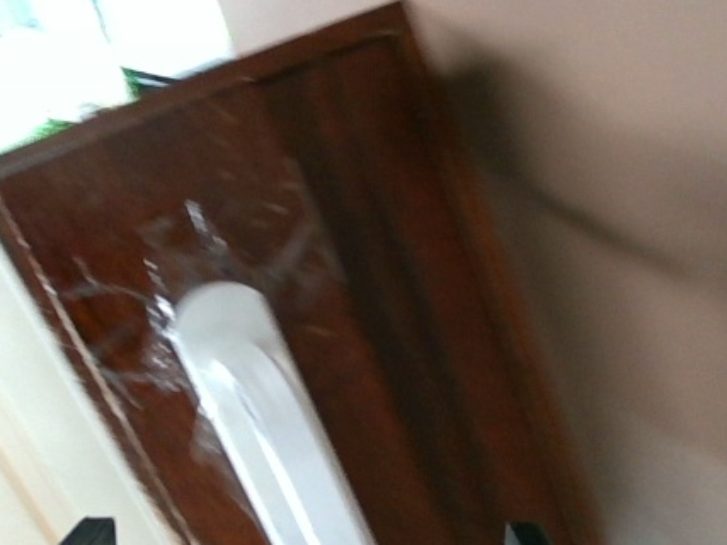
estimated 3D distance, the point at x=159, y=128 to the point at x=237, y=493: 17.0 cm
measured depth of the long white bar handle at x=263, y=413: 26.8 cm
